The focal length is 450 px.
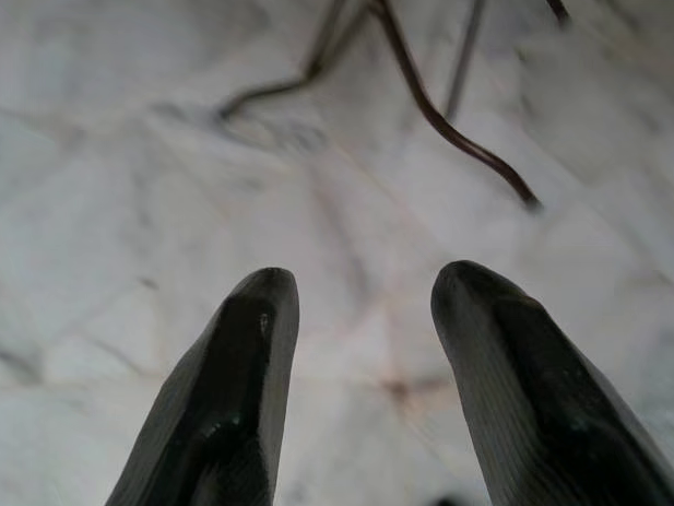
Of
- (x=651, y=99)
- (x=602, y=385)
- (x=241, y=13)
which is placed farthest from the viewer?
(x=241, y=13)

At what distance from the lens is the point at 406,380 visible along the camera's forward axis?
0.719 meters

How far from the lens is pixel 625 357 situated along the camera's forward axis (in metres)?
0.777

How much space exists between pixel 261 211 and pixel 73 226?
1.175ft

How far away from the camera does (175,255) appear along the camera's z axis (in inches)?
32.11

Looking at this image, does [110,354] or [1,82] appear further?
[1,82]

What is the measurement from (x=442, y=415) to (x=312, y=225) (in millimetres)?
393

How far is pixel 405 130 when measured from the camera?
887 millimetres

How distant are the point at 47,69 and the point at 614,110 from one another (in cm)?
119.7

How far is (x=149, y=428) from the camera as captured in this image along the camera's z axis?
0.062 metres

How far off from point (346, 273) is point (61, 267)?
0.528 metres

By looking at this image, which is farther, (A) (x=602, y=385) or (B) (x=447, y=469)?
(B) (x=447, y=469)

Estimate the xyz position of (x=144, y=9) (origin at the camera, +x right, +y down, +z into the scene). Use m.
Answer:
(-0.448, -0.567, 1.029)

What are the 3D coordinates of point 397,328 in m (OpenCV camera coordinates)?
(0.102, 0.128, 0.758)

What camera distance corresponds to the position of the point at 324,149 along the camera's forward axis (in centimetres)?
87.7

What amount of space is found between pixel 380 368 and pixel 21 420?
0.627m

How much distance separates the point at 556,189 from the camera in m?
0.839

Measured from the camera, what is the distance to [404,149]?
0.873 metres

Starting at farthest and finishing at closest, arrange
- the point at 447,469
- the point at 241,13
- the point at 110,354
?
the point at 241,13, the point at 110,354, the point at 447,469

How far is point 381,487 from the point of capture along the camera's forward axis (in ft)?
2.165

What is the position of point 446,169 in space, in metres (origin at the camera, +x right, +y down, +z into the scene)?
(0.210, -0.160, 0.856)

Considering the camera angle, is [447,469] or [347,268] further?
[347,268]

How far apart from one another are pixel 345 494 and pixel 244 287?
0.672 m
